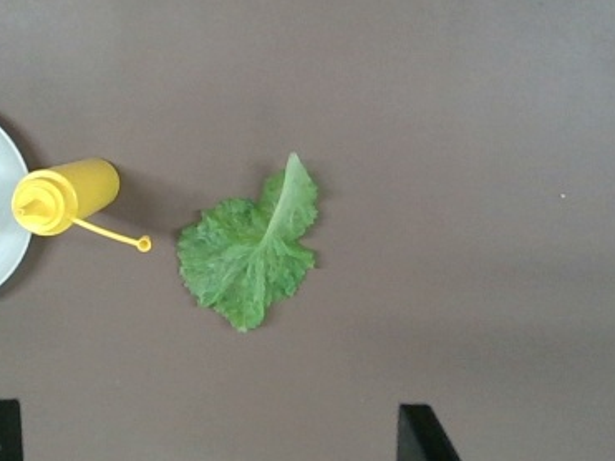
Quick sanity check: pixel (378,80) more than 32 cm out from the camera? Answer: yes
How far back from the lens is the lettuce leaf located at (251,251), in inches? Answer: 23.1 in
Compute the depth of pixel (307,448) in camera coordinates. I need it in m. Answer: 0.646 m
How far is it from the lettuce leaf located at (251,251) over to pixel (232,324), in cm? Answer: 7.6 cm
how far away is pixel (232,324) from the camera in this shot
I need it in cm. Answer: 61.0 cm
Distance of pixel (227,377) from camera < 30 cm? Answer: no
